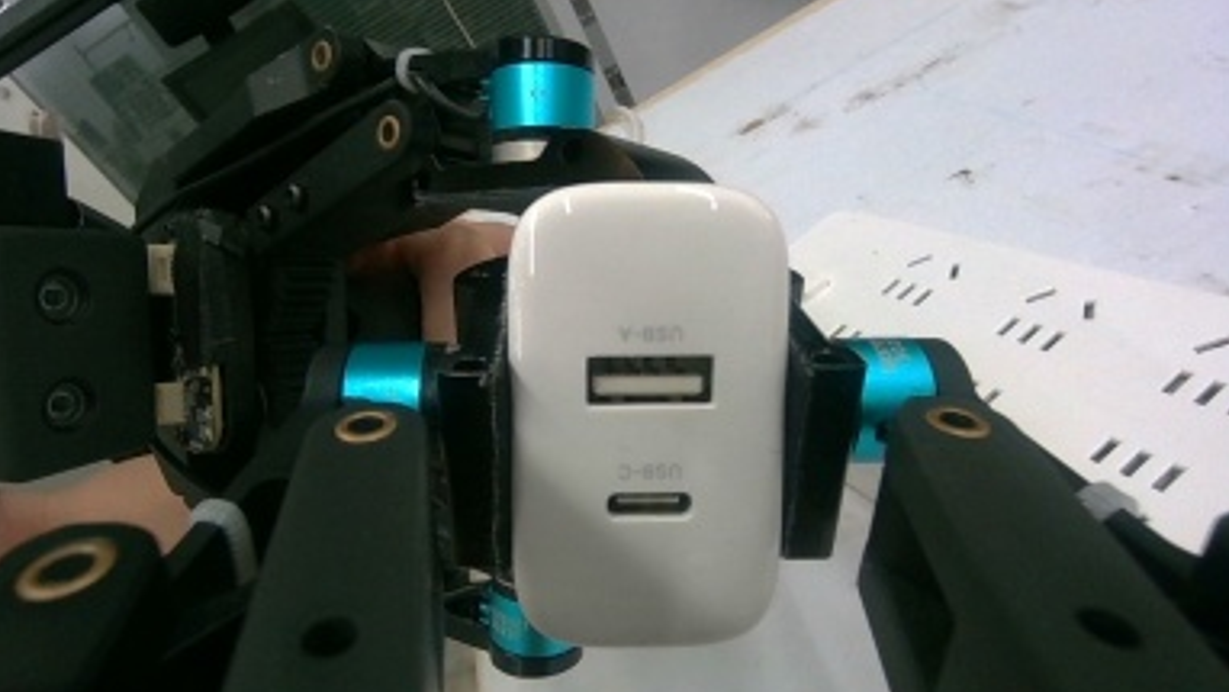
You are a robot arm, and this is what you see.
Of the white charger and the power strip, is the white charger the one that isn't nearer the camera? no
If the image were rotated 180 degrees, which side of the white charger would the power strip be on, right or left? left
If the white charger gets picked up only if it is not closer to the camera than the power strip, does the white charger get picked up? no
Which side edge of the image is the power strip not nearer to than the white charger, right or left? left
